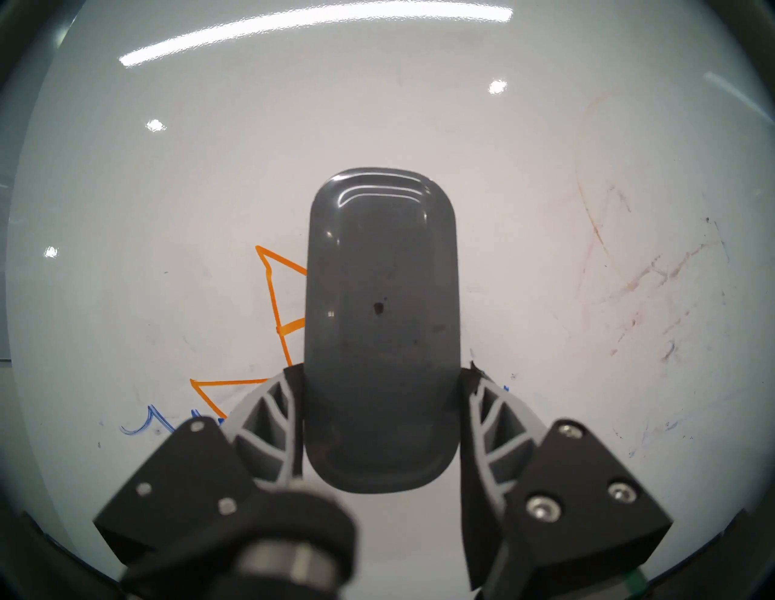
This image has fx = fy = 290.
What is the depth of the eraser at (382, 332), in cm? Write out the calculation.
Real span ≈ 12.8 cm
Edge pixels: (382, 168), (382, 493)
Apparent span = 493 − 168 = 325 px
Distance = focal length × real span ÷ apparent span = 290 × 12.8 ÷ 325 = 11.4 cm
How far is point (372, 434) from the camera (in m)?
0.11
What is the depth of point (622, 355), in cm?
18.5
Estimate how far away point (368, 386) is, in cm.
10.6
